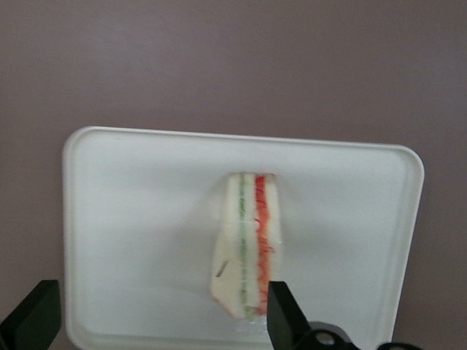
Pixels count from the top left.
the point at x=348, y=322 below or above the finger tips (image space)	Below
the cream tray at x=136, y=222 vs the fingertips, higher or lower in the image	Higher
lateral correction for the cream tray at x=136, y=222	Left: 2 in
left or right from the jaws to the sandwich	Right
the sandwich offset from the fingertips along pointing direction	6 in
